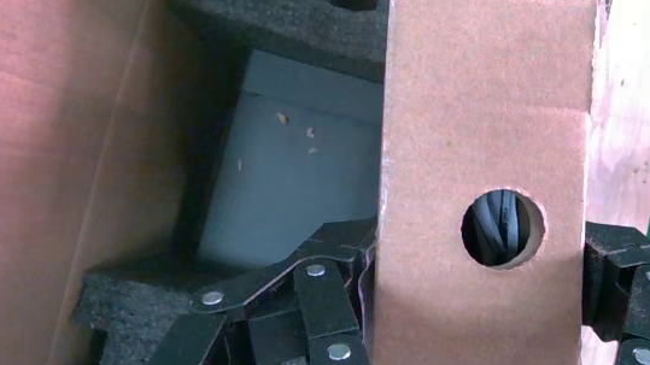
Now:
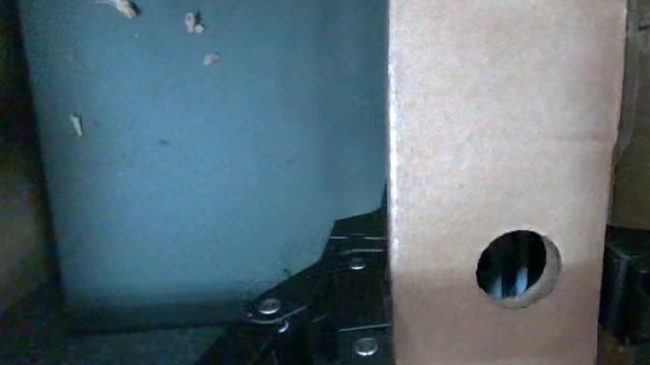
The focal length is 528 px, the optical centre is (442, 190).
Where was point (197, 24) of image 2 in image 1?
[312, 133]
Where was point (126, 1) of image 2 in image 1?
[284, 116]
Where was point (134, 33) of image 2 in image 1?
[282, 130]
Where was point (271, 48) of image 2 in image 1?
[342, 152]
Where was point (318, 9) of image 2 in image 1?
[370, 140]
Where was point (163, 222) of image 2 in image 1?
[261, 223]
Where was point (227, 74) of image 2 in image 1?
[318, 159]
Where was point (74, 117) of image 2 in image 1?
[240, 161]
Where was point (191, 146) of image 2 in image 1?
[288, 188]
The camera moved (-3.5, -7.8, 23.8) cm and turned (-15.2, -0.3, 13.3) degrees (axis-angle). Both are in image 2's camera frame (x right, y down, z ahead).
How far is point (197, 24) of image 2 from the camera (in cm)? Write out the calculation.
Match in image 1: (312, 133)
Lens distortion: small
Without the rotation = (312, 133) rotated by (15.2, 0.3, -13.3) degrees = (280, 19)
Parallax in x = 280 − 197 = 83 px
Pixels from centre = 280 − 442 = -162 px
Depth = (focal length × move right − pixels from centre × move ahead) ÷ parallax = (528 × (-3.5) − (-162) × 23.8) ÷ 83 = (-1848 − (-3855.6)) ÷ 83 = 2007.6 ÷ 83 = 24.2 cm
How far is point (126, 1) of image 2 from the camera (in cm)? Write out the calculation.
Match in image 1: (284, 116)
Lens distortion: small
Without the rotation = (284, 116) rotated by (15.2, 0.3, -13.3) degrees = (246, 8)
Parallax in x = 246 − 126 = 120 px
Pixels from centre = 246 − 442 = -196 px
Depth = (focal length × move right − pixels from centre × move ahead) ÷ parallax = (528 × (-3.5) − (-196) × 23.8) ÷ 120 = (-1848 − (-4664.8)) ÷ 120 = 2816.8 ÷ 120 = 23.5 cm
